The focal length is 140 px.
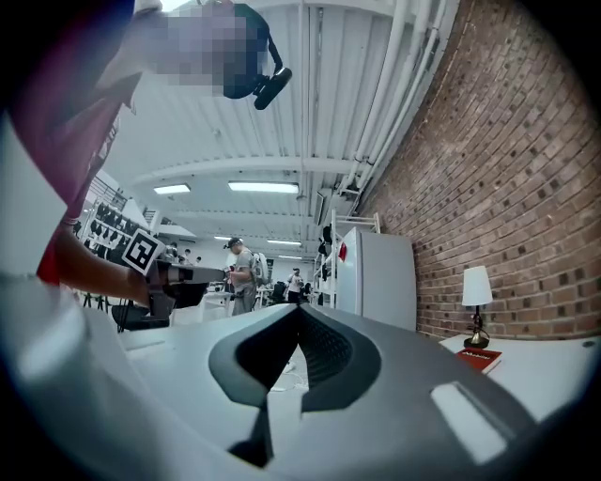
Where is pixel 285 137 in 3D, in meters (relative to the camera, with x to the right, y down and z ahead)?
(-0.206, -1.384, 1.771)

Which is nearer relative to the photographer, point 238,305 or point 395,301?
point 395,301

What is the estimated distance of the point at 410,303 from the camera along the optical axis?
0.885m

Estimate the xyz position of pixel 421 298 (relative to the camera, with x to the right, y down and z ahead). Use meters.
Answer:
(0.997, 0.519, 0.911)

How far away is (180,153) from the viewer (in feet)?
6.192

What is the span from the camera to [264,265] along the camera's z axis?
2.082m

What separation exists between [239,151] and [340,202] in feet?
6.360

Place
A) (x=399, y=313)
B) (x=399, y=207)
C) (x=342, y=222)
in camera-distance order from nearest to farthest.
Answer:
1. (x=399, y=313)
2. (x=399, y=207)
3. (x=342, y=222)

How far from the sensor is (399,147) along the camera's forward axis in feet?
4.213

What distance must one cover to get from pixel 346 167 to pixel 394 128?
95.0 centimetres

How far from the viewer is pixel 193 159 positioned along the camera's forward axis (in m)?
2.047

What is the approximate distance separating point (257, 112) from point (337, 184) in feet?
5.822

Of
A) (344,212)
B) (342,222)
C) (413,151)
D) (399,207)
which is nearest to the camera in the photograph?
(413,151)

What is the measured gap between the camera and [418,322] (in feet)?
2.838

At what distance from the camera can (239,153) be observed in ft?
6.644

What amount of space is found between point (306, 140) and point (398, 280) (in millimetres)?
1996

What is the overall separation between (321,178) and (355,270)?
78.26 inches

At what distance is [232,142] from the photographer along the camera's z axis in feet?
5.974

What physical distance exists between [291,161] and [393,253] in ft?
6.032

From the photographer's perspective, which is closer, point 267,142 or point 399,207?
point 399,207

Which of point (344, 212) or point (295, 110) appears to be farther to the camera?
point (344, 212)

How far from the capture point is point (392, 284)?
36.99 inches

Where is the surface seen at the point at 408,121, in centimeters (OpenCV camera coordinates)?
(111.6, -118.6, 102.2)
